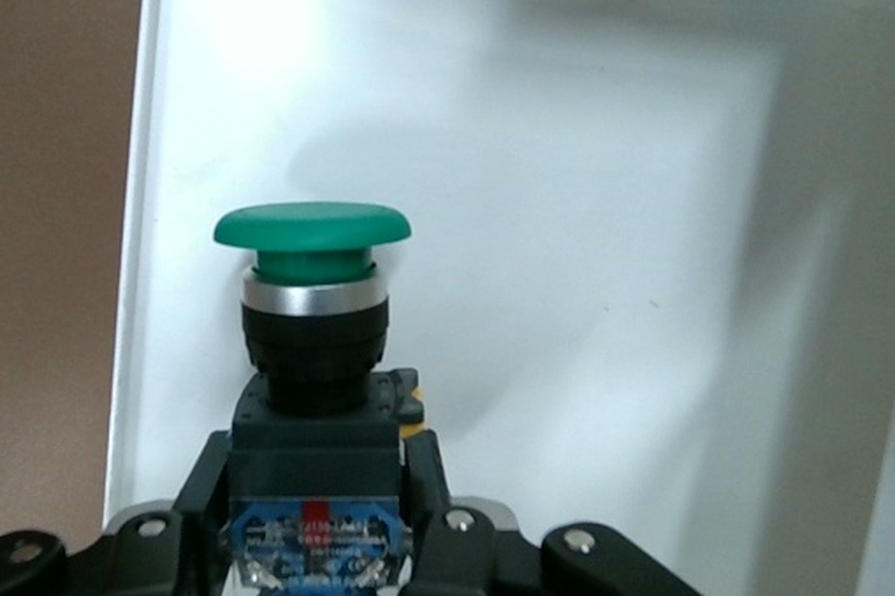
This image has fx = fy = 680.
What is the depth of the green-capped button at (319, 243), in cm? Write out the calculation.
Real span ≈ 3.3 cm
Opposite edges: (222, 243), (385, 243)
Span in pixels = 385 - 222 = 163 px
Depth = focal length * real span / span in pixels = 680 * 3.3 / 163 = 13.8 cm
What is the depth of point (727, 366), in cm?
21.9
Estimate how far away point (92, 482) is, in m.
0.26
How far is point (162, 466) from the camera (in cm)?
20.4
